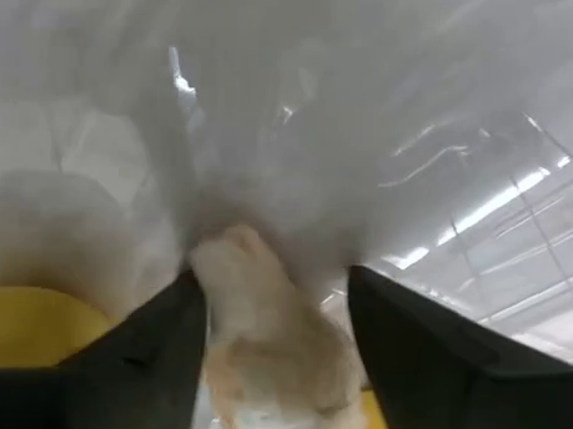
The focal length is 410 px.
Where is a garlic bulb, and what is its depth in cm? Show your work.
Pixel: (257, 318)
Opposite edges: (209, 340), (338, 326)
Size in pixels = sqrt((338 - 209)**2 + (340 - 326)**2) = 130 px
True size ~ 3.1 cm
Depth = focal length * true size / size in pixels = 410 * 3.1 / 130 = 9.8 cm
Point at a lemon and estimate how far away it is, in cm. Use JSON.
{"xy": [8, 327], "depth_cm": 8.3}
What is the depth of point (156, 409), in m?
0.064
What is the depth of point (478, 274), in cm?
10.8
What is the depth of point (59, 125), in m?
0.070
